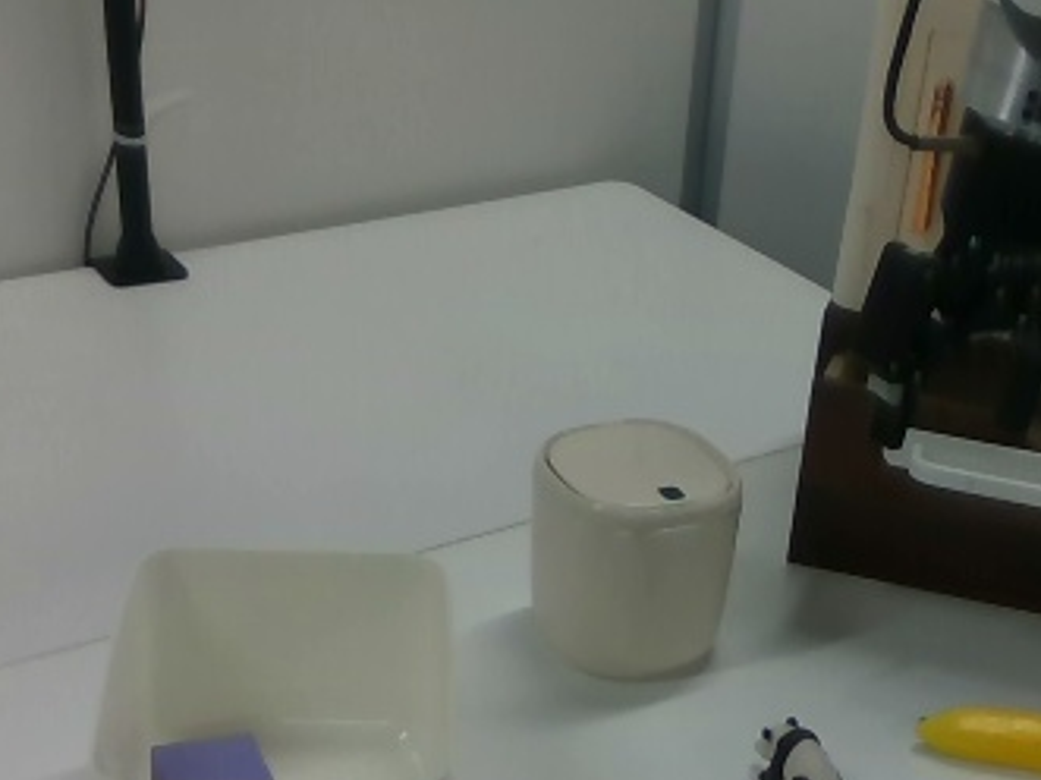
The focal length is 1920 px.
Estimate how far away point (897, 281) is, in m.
0.927
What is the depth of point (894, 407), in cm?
96.6
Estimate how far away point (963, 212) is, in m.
0.928
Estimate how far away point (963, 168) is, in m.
0.926
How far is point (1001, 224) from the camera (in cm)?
91.9
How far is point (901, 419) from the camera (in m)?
0.969
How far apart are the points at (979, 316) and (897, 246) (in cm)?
5.6
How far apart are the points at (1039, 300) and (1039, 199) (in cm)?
6.8
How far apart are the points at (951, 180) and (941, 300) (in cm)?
5.9
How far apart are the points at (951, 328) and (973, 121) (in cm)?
10.0
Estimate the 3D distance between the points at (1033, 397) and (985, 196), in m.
0.138
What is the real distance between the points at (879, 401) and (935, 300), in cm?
5.8
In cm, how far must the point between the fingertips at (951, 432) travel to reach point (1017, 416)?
4.4
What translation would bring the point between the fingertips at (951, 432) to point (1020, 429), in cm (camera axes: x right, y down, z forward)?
4.0, -0.4, 1.8
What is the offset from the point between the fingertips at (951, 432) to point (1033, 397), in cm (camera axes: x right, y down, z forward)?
4.5, -1.9, 0.8
